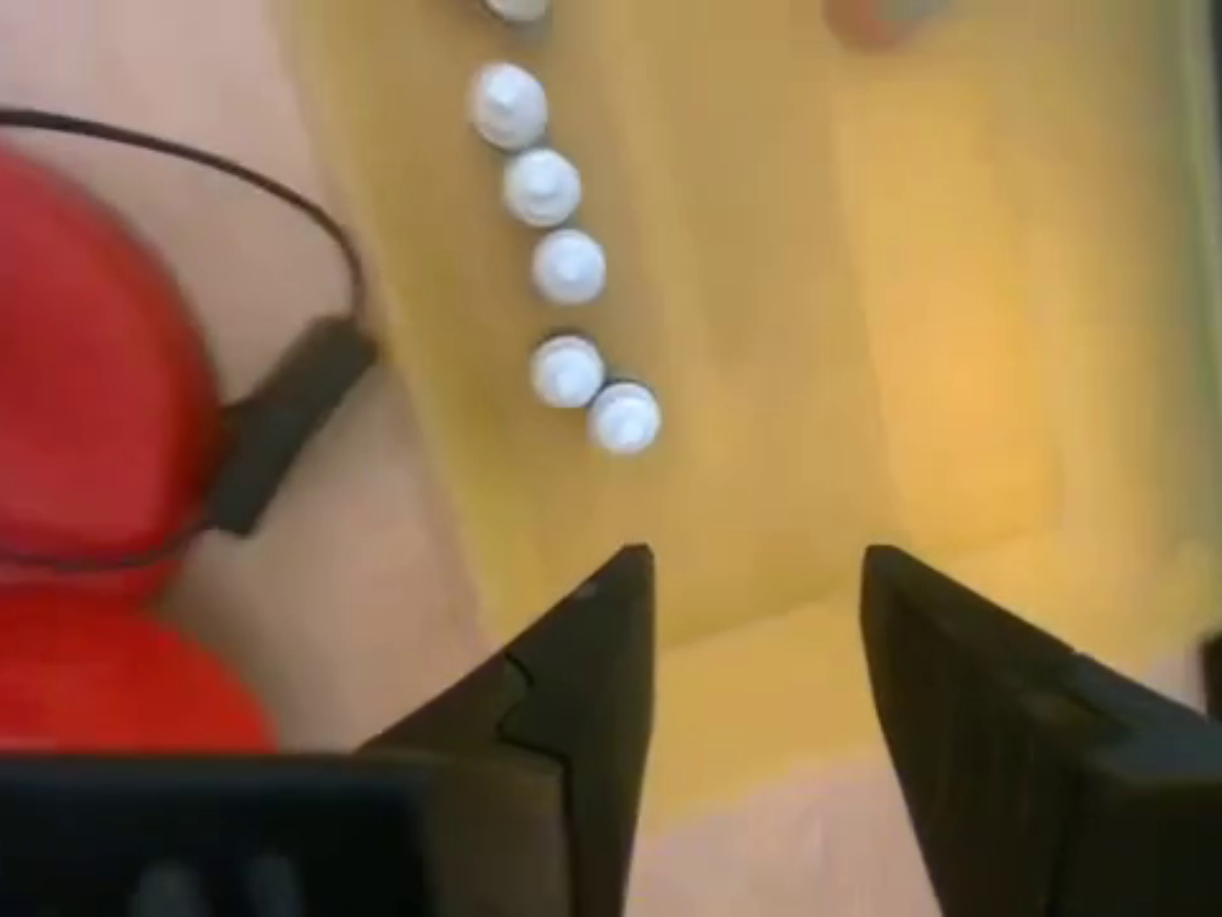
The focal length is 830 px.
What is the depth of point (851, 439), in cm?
25.9
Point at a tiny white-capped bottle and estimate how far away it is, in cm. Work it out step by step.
Position in the image: (505, 92)
Opposite edges: (472, 105), (546, 105)
Size in pixels = 546 - 472 = 74 px
Actual size ≈ 1.6 cm
Distance = focal length × actual size / size in pixels = 830 × 1.6 / 74 = 17.9 cm
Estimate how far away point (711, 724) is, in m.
0.22
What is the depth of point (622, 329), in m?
0.24
